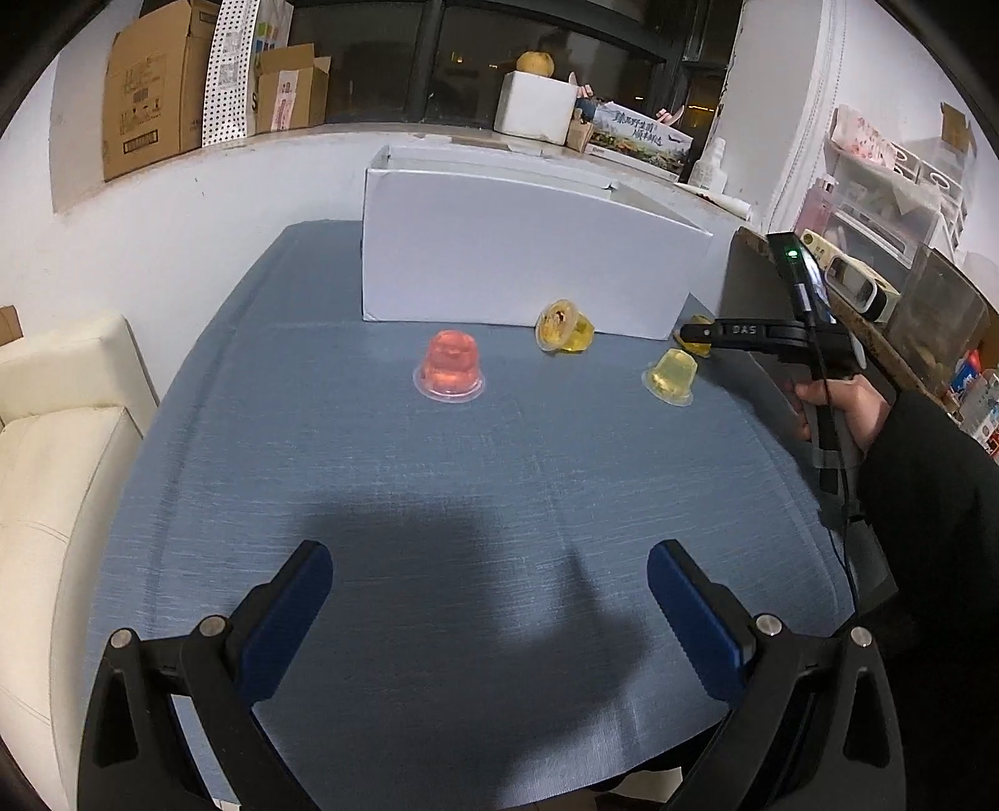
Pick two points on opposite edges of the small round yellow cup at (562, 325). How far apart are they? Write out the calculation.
True span ≈ 4.5 cm
Edge pixels: (535, 325), (592, 325)
Apparent span = 592 − 535 = 57 px
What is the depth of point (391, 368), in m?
0.247
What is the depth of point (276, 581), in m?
0.078
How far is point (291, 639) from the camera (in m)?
0.073
